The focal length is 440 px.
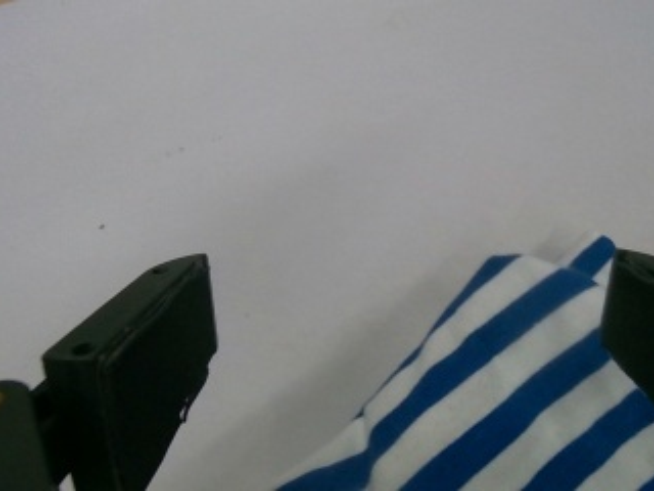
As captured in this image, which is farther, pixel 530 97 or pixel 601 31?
pixel 601 31

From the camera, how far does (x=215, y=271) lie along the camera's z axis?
169 millimetres

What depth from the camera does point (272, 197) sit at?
0.190 m

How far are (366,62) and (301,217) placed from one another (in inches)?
4.44

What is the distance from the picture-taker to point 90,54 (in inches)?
9.86

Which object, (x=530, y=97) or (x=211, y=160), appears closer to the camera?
(x=211, y=160)

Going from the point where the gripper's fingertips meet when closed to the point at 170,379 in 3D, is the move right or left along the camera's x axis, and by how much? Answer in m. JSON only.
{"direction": "left", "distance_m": 0.046}

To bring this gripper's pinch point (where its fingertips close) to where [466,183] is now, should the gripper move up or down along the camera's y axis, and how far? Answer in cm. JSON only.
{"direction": "up", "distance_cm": 3.4}

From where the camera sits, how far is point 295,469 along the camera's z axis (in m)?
0.129

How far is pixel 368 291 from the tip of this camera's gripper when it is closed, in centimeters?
5.2

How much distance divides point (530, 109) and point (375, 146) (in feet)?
0.282

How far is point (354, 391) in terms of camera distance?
142 millimetres

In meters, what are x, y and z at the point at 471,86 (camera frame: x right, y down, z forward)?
(0.077, -0.084, 0.230)

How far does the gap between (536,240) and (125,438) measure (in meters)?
0.160

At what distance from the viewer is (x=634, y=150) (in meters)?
0.201

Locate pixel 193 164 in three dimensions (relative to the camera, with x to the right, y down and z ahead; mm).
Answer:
(-59, -36, 201)

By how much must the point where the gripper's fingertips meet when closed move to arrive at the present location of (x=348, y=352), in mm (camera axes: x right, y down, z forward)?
(-12, 30, 38)

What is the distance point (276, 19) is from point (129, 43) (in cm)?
8.5

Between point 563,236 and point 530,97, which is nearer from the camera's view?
point 563,236

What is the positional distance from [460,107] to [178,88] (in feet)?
0.475

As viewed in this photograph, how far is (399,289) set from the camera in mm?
163

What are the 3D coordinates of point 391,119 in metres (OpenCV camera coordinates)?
(0.032, -0.062, 0.216)

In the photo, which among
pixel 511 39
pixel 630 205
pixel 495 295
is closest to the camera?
pixel 495 295

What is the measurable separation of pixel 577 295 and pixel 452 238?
56mm

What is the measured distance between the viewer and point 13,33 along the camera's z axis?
0.863 feet

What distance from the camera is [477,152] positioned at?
202 mm

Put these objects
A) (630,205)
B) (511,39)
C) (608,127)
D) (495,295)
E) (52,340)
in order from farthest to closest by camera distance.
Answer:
(511,39)
(608,127)
(630,205)
(52,340)
(495,295)
